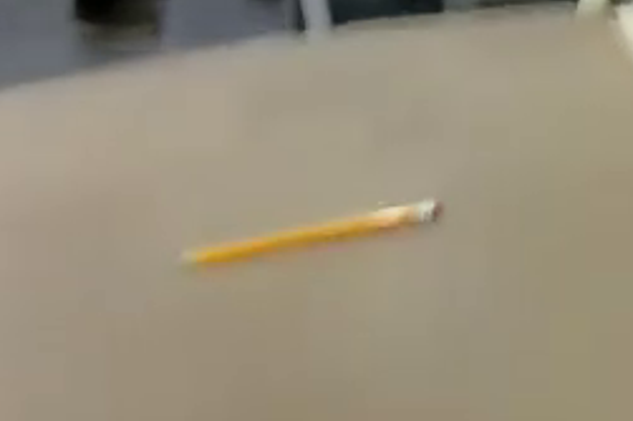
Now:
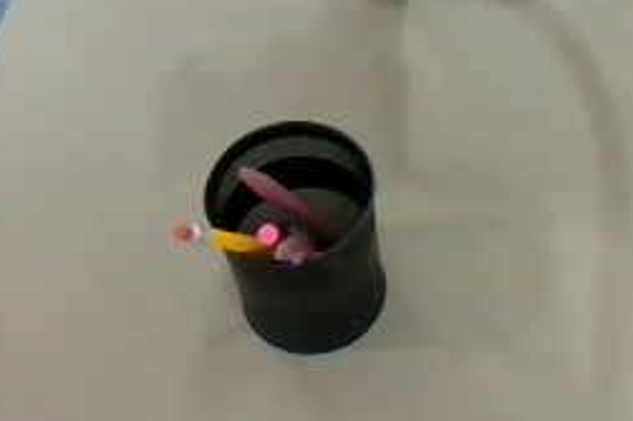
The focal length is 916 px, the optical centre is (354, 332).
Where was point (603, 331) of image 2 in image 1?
out of view
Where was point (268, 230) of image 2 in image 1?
out of view
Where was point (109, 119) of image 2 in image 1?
out of view
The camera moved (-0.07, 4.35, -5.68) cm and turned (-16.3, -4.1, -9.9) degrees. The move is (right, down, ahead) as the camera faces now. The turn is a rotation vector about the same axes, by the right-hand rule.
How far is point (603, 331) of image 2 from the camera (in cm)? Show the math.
In image 1: out of view, so can't triangulate
Estimated depth ≈ 49.5 cm
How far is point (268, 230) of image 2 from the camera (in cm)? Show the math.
In image 1: out of view, so can't triangulate
Estimated depth ≈ 41.3 cm
